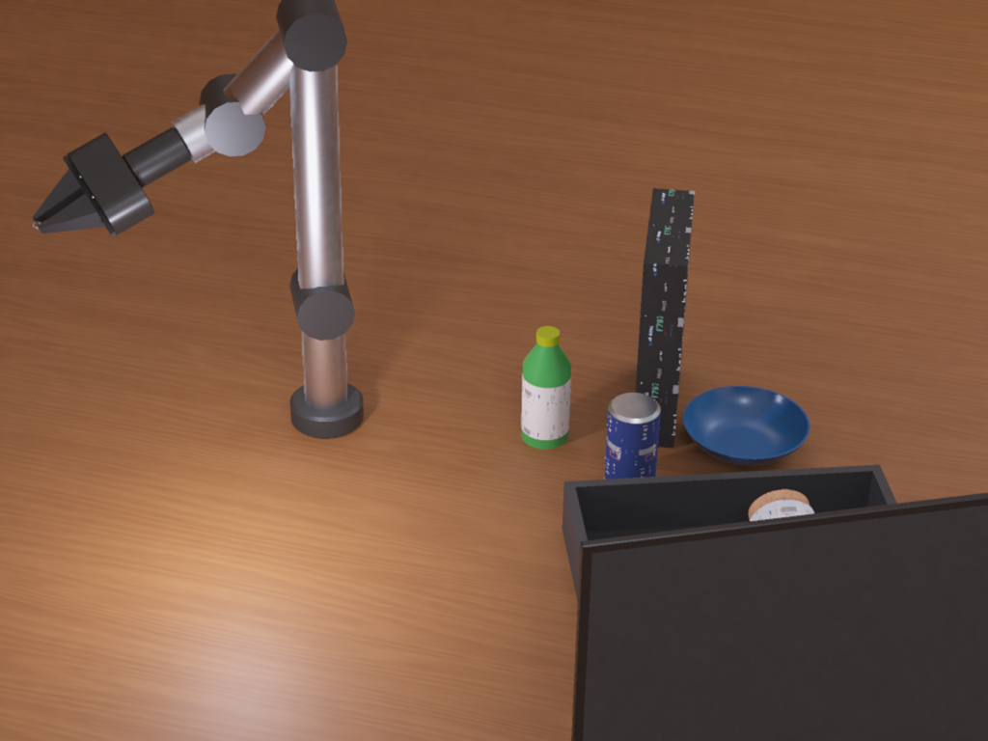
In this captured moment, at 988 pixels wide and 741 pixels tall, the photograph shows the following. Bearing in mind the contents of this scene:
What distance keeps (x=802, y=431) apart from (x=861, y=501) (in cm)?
15.9

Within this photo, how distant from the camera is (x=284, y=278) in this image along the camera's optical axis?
2949mm

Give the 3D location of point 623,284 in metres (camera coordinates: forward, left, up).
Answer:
(2.946, -0.196, 0.131)

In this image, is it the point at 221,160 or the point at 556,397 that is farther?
the point at 221,160

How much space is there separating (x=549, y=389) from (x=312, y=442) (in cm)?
32.8

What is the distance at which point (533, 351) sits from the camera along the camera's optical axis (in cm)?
254.1

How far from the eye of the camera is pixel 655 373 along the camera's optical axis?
8.317ft

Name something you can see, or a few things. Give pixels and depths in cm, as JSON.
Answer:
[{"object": "can", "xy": [632, 436], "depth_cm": 245.2}, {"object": "bowl", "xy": [746, 425], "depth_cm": 263.7}]

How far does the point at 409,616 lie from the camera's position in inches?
91.01

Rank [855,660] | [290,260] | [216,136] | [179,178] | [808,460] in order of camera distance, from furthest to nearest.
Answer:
1. [179,178]
2. [290,260]
3. [808,460]
4. [216,136]
5. [855,660]

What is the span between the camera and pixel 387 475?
2.541 m

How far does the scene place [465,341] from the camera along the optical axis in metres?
2.810

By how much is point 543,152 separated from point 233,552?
1145 mm

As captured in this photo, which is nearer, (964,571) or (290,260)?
(964,571)

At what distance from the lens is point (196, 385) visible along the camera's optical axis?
2.708 m

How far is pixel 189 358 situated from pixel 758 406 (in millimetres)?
803

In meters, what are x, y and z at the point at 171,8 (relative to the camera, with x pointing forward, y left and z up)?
(3.783, 0.626, 0.703)

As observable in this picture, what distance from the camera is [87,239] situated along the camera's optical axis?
3039 millimetres
